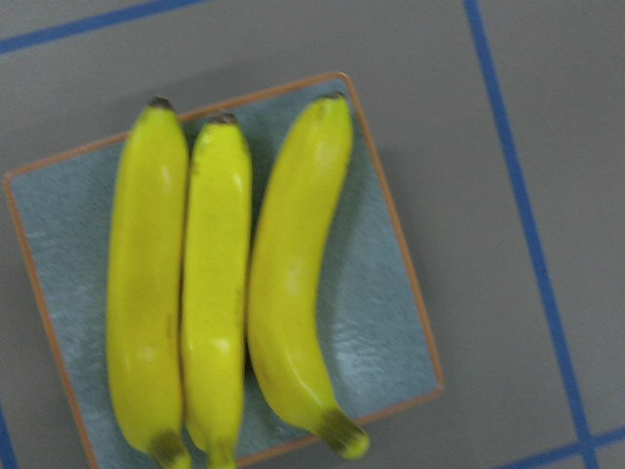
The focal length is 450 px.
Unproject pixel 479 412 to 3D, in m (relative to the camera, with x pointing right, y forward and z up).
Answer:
(0.129, 0.351, -0.137)

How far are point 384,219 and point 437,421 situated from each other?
17.8 centimetres

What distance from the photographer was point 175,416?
241 mm

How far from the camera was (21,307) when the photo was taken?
32.2 cm

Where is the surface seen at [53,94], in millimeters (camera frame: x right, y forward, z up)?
(-188, 328, 103)

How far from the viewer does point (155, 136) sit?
0.25 metres

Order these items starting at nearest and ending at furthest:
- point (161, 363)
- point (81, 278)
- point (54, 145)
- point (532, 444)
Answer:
point (161, 363)
point (81, 278)
point (54, 145)
point (532, 444)

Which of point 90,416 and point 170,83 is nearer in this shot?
point 90,416

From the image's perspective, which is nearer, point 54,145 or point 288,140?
point 288,140

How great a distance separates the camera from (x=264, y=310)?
0.24 meters

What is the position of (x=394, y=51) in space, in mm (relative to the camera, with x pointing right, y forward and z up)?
(62, 346, 141)

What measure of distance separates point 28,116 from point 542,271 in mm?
402

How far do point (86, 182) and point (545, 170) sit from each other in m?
0.33

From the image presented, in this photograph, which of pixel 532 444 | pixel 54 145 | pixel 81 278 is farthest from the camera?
pixel 532 444

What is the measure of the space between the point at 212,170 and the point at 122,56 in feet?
0.51

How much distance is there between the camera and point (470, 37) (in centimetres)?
35.0

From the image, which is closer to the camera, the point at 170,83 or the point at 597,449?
the point at 170,83

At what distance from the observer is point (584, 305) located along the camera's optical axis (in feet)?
1.17

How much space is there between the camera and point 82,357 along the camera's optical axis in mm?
260

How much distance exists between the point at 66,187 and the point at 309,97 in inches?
6.00

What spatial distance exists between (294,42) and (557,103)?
21.0 cm

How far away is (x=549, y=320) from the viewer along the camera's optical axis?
354mm

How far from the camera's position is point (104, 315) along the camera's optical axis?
26.1 centimetres
